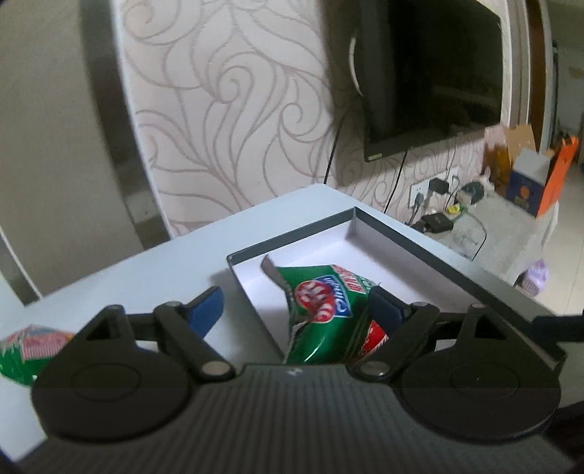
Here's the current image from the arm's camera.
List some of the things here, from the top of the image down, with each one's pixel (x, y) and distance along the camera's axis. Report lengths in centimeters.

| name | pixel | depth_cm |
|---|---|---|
| black flat-screen television | [426, 72] | 57.1 |
| black power adapter | [439, 186] | 88.0 |
| white wall socket | [422, 187] | 88.5 |
| black power adapter | [437, 222] | 92.3 |
| white box with black rim | [353, 240] | 34.0 |

